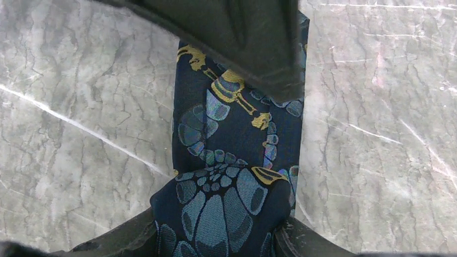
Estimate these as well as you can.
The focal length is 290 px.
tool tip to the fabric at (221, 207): 0.046 metres.
